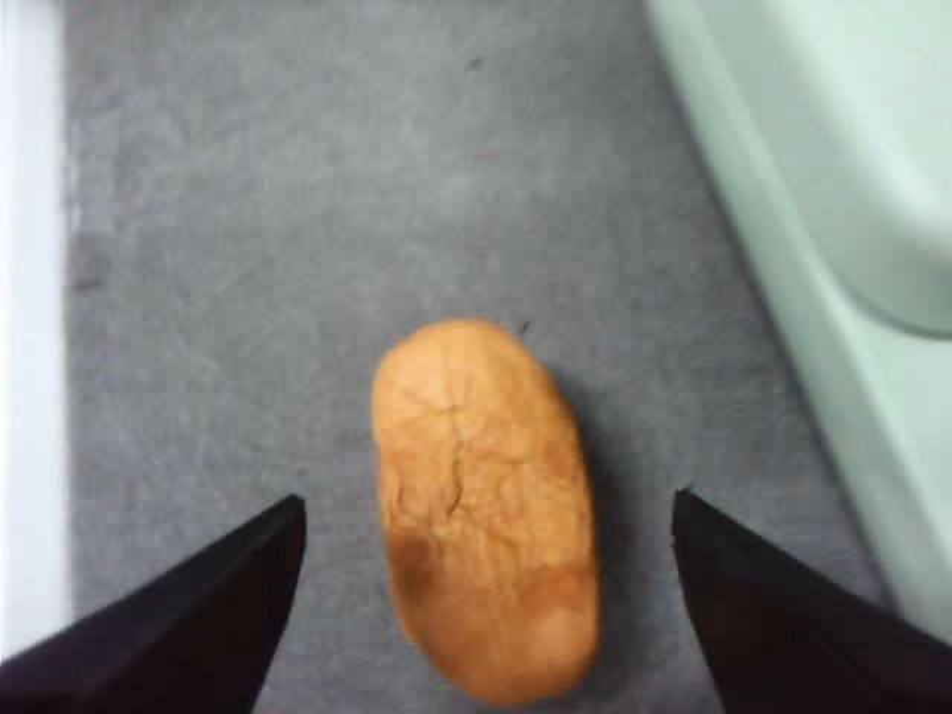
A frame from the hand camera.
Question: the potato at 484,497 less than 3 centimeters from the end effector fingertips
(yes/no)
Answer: Yes.

